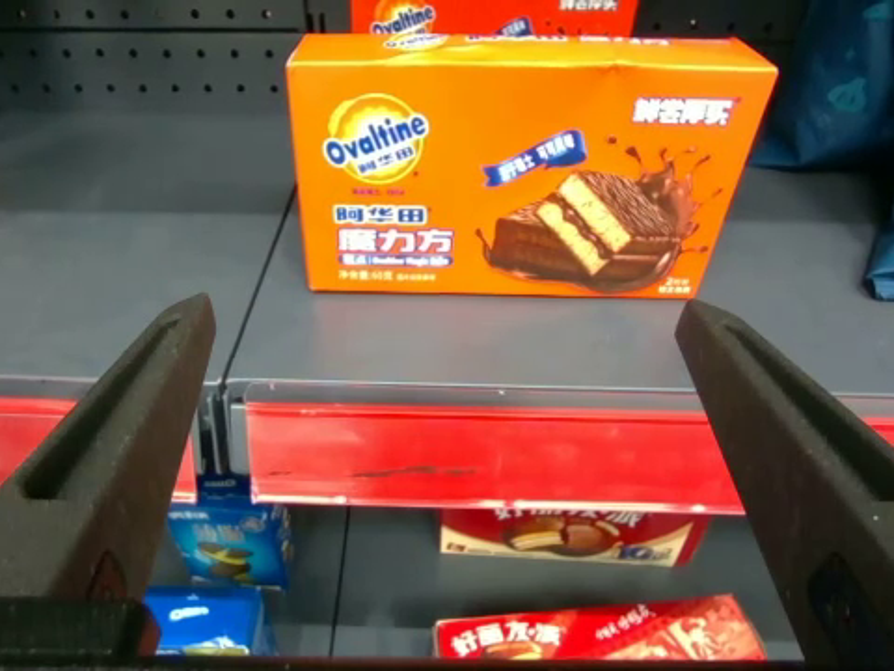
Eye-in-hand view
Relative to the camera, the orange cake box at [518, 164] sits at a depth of 9.4 in.
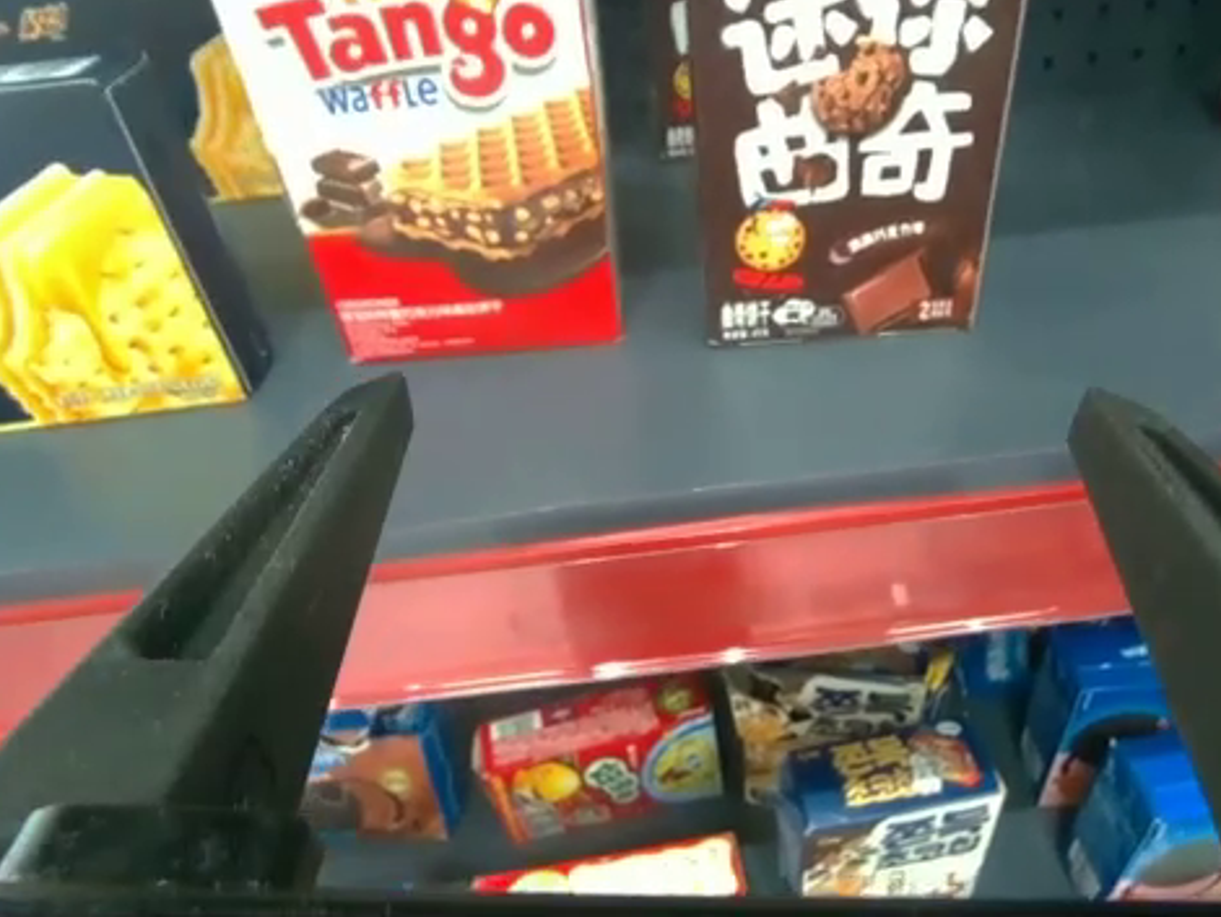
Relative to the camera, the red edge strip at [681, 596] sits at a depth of 9.3 in.
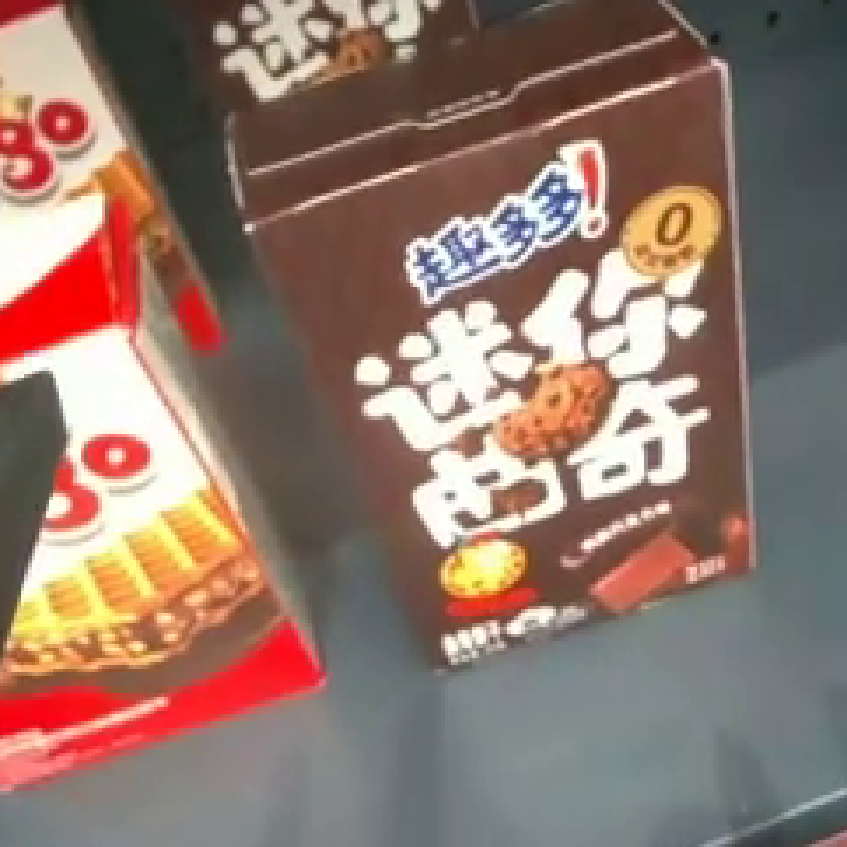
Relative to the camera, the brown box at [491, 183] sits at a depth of 8.1 in.
